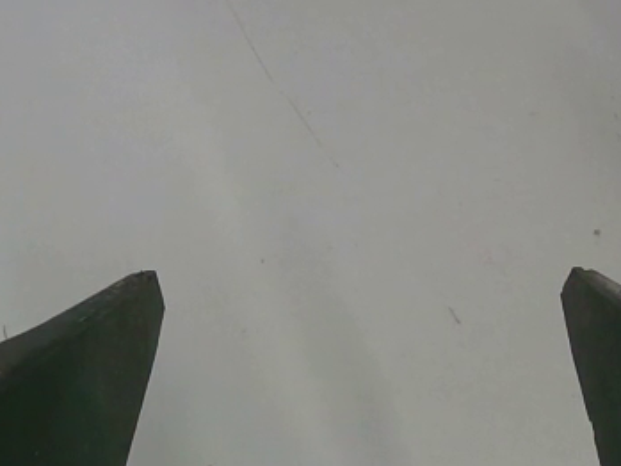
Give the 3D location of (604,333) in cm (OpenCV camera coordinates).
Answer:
(5.2, 1.8, 12.1)

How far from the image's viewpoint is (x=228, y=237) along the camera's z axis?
407mm

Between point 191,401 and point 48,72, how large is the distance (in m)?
0.23

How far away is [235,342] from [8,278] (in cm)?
13.1

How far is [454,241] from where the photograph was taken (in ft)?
1.33

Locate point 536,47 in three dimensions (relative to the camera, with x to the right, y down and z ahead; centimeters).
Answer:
(15.4, -12.7, 45.6)

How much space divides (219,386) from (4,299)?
0.418ft

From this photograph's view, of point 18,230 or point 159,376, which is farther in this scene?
point 18,230

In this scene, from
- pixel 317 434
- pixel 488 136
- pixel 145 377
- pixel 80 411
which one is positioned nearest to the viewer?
pixel 80 411

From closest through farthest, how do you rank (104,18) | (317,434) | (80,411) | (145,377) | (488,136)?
(80,411) < (145,377) < (317,434) < (488,136) < (104,18)

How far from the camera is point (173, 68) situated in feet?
1.47

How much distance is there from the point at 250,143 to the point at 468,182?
0.14m

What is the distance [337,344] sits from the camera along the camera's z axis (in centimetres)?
38.5

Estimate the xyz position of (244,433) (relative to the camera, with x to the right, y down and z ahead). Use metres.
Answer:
(-0.033, 0.102, 0.369)

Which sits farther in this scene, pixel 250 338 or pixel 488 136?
pixel 488 136

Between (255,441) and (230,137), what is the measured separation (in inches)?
7.02

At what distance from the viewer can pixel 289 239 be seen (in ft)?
1.33

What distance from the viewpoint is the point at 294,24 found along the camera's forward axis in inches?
18.17

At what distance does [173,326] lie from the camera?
0.39 metres

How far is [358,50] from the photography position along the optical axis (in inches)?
17.88

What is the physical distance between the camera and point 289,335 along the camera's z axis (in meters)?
0.39

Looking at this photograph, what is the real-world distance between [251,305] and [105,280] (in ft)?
0.27

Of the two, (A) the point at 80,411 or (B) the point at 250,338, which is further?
(B) the point at 250,338
